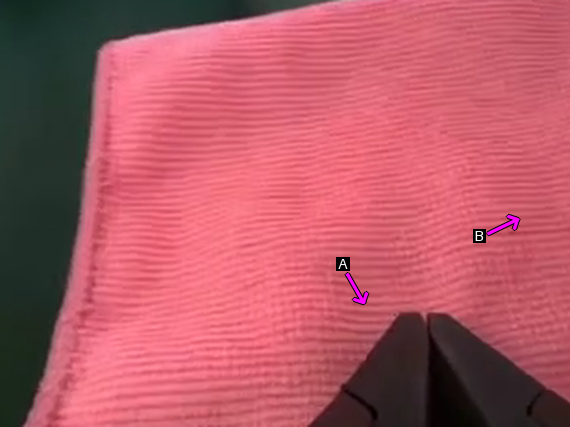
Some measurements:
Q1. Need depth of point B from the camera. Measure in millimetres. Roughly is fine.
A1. 120 millimeters.

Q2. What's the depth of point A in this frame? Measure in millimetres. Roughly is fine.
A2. 118 millimeters.

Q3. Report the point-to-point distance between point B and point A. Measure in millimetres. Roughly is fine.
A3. 37 millimeters.

